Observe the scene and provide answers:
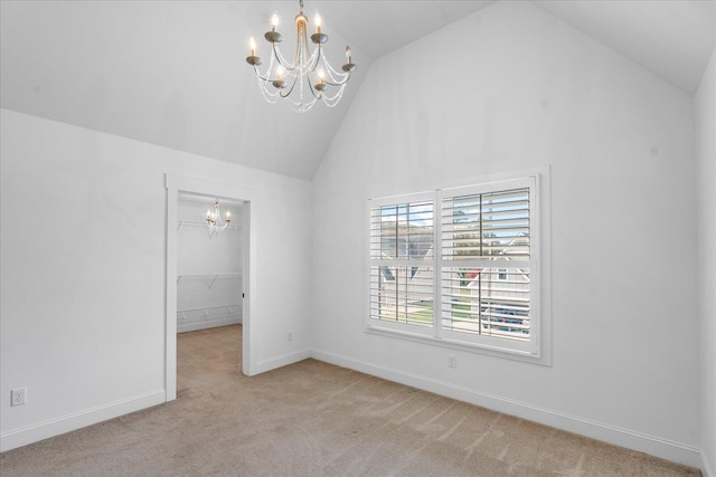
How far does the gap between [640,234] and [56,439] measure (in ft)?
15.8

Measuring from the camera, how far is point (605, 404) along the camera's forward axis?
2.80m

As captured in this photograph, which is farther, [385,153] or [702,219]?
[385,153]

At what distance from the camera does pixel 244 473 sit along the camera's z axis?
2420mm

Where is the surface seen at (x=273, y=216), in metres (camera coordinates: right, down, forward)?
(-1.11, -0.29, 4.69)

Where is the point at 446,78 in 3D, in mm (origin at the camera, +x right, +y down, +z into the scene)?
(936, -1684, 3770)

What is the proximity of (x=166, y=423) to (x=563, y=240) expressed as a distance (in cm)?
376

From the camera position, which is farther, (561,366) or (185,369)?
(185,369)

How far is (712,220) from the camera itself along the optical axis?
209 centimetres

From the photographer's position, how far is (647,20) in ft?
6.99

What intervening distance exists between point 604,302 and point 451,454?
1.67 metres

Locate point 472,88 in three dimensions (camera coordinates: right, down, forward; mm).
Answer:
(1146, -1499, 3580)

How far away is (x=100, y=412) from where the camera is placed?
3.14 m

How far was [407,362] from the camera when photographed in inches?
158

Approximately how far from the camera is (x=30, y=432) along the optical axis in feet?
9.12

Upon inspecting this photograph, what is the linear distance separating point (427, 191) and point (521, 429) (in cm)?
236

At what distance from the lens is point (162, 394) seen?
3.55m

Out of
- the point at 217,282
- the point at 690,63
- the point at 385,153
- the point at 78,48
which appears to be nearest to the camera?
the point at 690,63

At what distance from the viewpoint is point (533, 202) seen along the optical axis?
3.16 metres

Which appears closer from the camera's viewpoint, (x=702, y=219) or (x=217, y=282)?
(x=702, y=219)

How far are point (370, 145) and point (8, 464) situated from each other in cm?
425

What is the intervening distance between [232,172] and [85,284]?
186 centimetres

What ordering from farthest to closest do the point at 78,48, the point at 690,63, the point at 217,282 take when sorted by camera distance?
the point at 217,282, the point at 78,48, the point at 690,63
